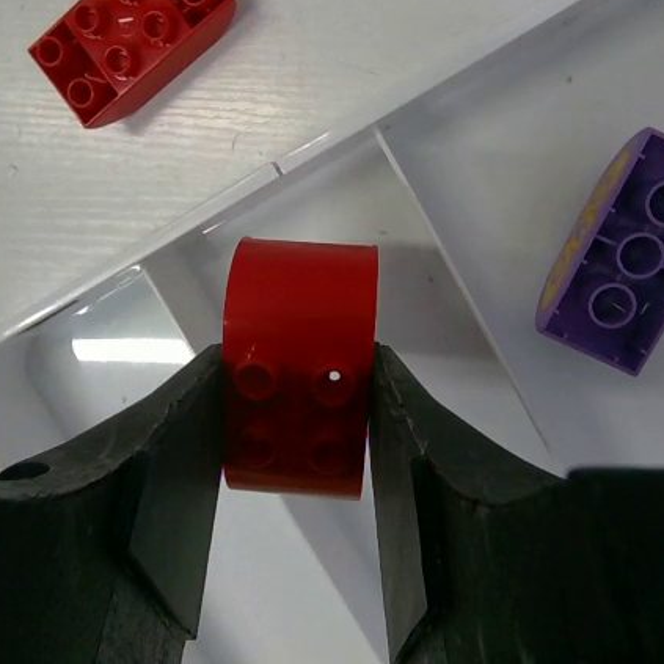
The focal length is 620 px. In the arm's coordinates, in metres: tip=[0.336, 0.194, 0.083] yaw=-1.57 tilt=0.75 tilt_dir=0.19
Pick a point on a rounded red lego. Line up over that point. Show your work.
Rounded red lego: at (300, 336)
Spot straight below the gripper: (298, 360)
Offset right in the image ≈ 0.005 m
Offset up in the image ≈ 0.010 m
Image right, in the arm's axes = (cos(yaw), sin(yaw)) = (cos(-1.57), sin(-1.57)) = (0.001, -1.000)
Image up, in the arm's axes = (-sin(yaw), cos(yaw)) = (1.000, 0.001)
Move = offset right × image right + offset up × image up = 0.005 × (0.001, -1.000) + 0.010 × (1.000, 0.001) = (0.010, -0.005) m
New position = tip + move = (0.336, 0.194) + (0.010, -0.005) = (0.346, 0.189) m
Distance to move = √(0.010² + (-0.005)²) = 0.011 m
Lined up before the move (within 0.02 m)? 0.011 < 0.02, so yes
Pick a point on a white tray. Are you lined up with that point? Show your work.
White tray: at (80, 342)
Spot straight below the gripper: (298, 360)
Offset right in the image ≈ -0.092 m
Offset up in the image ≈ -0.013 m, ignoring height (the point only appears above the landing spot because of the viewpoint)
Image right, in the arm's axes = (cos(yaw), sin(yaw)) = (cos(-1.57), sin(-1.57)) = (0.001, -1.000)
Image up, in the arm's axes = (-sin(yaw), cos(yaw)) = (1.000, 0.001)
Move = offset right × image right + offset up × image up = -0.092 × (0.001, -1.000) + (-0.013) × (1.000, 0.001) = (-0.013, 0.092) m
New position = tip + move = (0.336, 0.194) + (-0.013, 0.092) = (0.323, 0.286) m
Distance to move = √((-0.013)² + 0.092²) = 0.093 m
Lined up (within 0.02 m)? 0.093 ≥ 0.02, so no
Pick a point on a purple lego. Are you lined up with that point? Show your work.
Purple lego: at (645, 250)
Spot straight below the gripper: (298, 360)
Offset right in the image ≈ 0.091 m
Offset up in the image ≈ 0.024 m
Image right, in the arm's axes = (cos(yaw), sin(yaw)) = (cos(-1.57), sin(-1.57)) = (0.001, -1.000)
Image up, in the arm's axes = (-sin(yaw), cos(yaw)) = (1.000, 0.001)
Move = offset right × image right + offset up × image up = 0.091 × (0.001, -1.000) + 0.024 × (1.000, 0.001) = (0.024, -0.091) m
New position = tip + move = (0.336, 0.194) + (0.024, -0.091) = (0.360, 0.103) m
Distance to move = √(0.024² + (-0.091)²) = 0.094 m
Lined up (within 0.02 m)? 0.094 ≥ 0.02, so no
